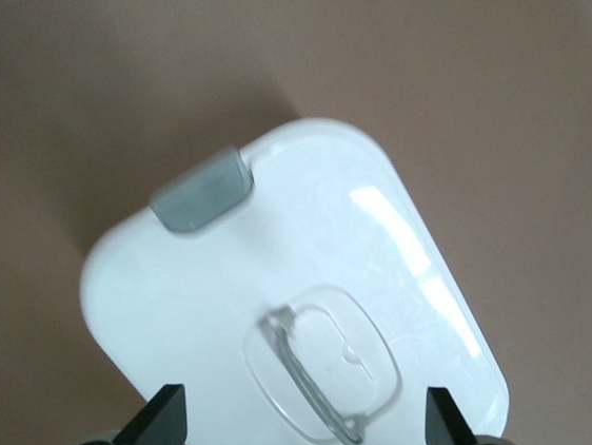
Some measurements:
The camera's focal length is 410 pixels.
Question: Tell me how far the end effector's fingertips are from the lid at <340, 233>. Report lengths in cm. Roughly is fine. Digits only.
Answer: 17

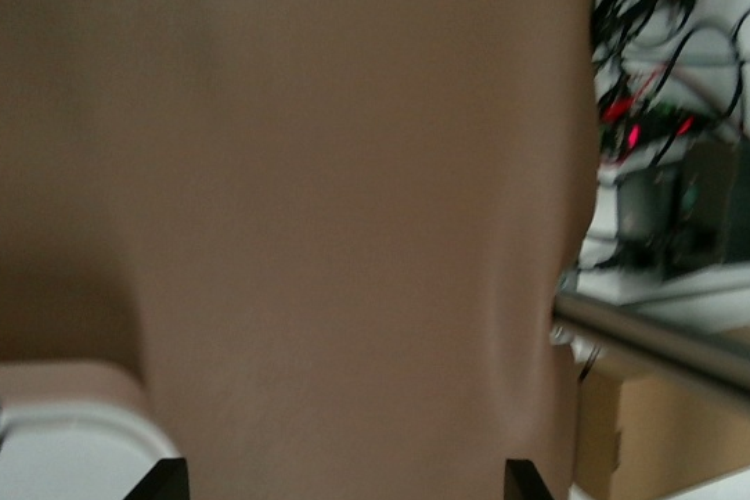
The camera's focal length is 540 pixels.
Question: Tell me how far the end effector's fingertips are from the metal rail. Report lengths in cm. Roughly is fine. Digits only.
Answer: 34

